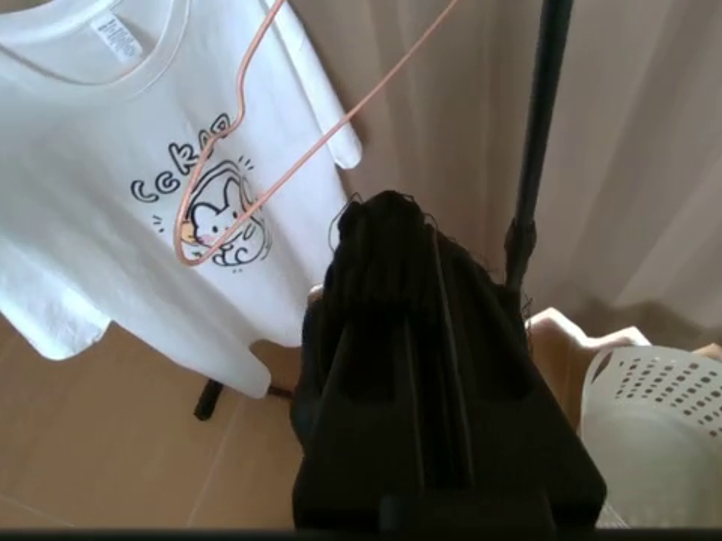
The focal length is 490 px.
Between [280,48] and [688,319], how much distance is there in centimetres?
104.4

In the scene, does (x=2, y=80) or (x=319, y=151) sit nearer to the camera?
(x=2, y=80)

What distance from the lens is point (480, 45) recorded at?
25.94 inches

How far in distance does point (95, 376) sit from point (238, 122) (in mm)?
1130

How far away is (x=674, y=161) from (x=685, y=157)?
0.060ft

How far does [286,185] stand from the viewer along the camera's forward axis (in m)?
0.807

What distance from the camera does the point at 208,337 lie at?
0.812 metres

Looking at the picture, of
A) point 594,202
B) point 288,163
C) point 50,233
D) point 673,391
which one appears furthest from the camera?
point 673,391

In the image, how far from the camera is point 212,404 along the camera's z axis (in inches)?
53.37

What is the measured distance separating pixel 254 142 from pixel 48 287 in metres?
0.322

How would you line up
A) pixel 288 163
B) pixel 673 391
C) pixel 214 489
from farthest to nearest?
pixel 214 489 → pixel 673 391 → pixel 288 163

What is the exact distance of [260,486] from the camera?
4.053ft

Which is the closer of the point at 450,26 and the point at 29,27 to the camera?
the point at 29,27

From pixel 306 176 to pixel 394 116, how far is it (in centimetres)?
18.5

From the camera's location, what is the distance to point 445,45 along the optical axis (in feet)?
2.153

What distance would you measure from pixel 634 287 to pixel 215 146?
2.868 ft

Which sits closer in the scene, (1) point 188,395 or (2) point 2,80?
(2) point 2,80

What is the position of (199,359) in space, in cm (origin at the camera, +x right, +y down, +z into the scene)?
(-26.5, 14.8, 82.2)

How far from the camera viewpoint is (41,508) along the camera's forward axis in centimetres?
128.2

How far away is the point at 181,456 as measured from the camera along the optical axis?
4.283 feet

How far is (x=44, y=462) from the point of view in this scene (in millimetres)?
1350

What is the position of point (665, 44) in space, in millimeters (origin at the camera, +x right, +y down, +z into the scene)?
(388, -289, 605)

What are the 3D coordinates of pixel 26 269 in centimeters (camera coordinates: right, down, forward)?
(-36.7, -0.1, 55.1)
